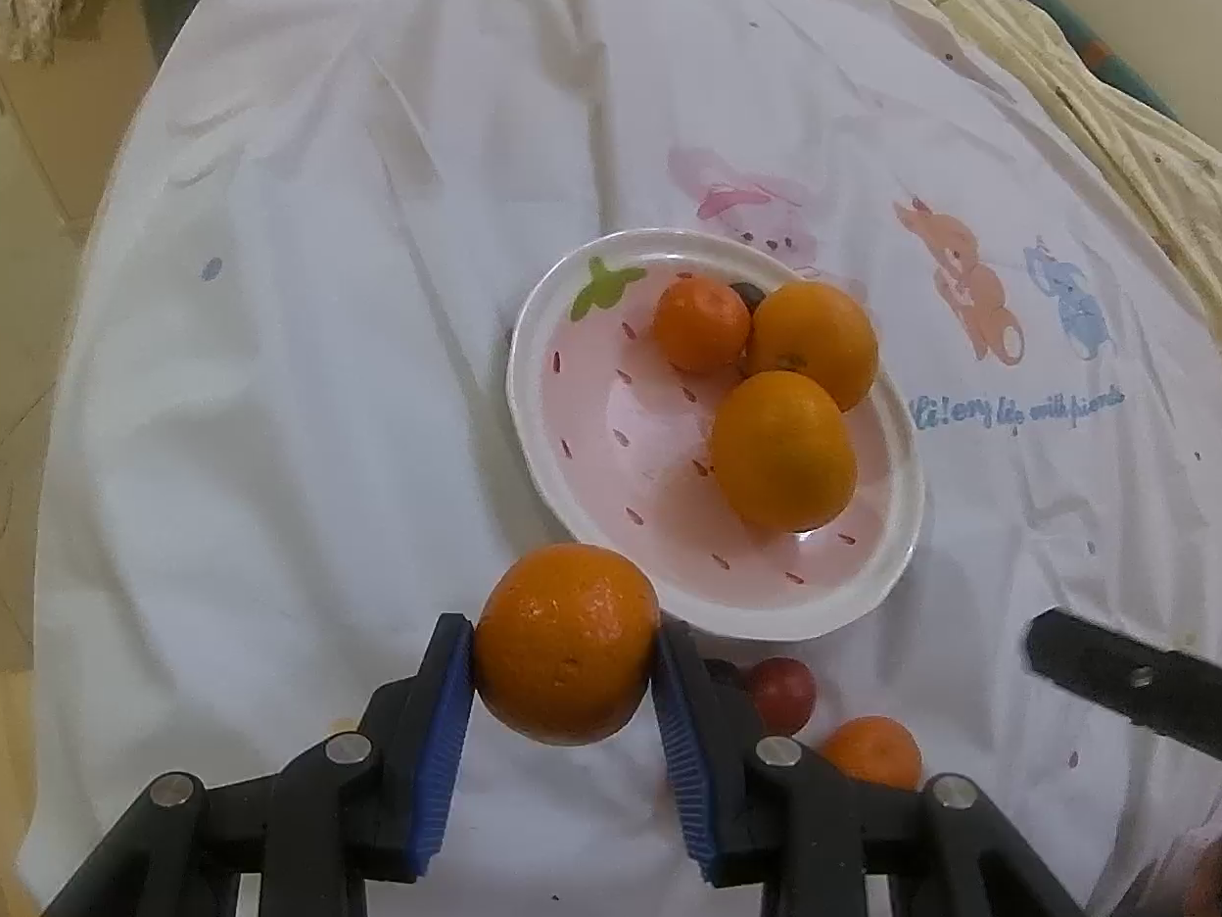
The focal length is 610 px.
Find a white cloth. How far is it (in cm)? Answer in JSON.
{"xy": [429, 82], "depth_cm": 28.7}
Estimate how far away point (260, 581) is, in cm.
17.5
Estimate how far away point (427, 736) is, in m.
0.081
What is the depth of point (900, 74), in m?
0.441
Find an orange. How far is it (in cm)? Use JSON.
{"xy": [565, 631], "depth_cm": 10.6}
